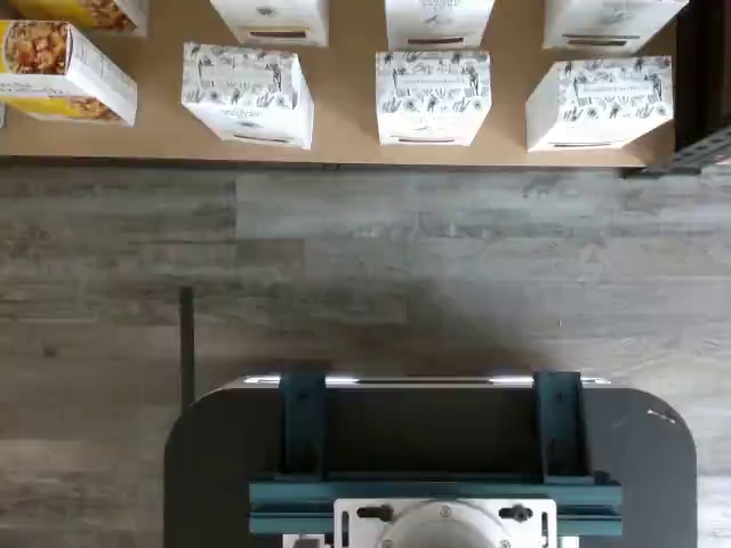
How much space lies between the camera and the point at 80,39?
2.454 ft

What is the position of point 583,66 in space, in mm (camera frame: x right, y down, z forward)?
(218, -231, 729)

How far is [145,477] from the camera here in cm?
99.1

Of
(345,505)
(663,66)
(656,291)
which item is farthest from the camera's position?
(656,291)

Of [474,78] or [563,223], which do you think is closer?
[474,78]

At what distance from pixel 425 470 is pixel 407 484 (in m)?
0.06

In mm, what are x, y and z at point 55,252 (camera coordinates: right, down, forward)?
(-459, -48, 996)

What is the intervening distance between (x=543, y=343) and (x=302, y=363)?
0.34 m

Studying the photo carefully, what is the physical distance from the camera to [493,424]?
637mm

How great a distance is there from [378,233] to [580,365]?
13.46 inches

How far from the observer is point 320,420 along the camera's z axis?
2.057ft

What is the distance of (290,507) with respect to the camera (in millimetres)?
588

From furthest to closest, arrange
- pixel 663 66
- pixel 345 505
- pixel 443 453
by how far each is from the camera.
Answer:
pixel 663 66 → pixel 443 453 → pixel 345 505

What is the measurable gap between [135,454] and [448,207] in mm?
571

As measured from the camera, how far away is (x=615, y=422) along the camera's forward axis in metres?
0.65

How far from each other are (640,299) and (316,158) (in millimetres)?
492

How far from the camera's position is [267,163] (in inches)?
38.95

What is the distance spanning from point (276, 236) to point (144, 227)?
19.1 centimetres

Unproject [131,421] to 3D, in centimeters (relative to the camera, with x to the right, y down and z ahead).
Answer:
(-34.8, 19.4, 99.2)

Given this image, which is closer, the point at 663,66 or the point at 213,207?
the point at 663,66

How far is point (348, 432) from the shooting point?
0.64 meters

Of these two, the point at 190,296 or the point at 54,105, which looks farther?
the point at 190,296

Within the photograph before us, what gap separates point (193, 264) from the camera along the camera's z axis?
99.1cm
